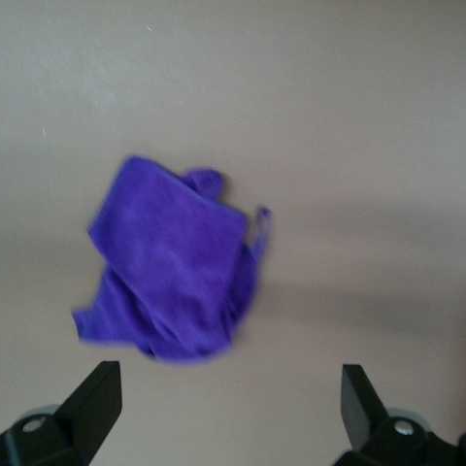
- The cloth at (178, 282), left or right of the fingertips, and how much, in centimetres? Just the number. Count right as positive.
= -6.4
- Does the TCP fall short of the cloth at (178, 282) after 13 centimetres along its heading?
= yes
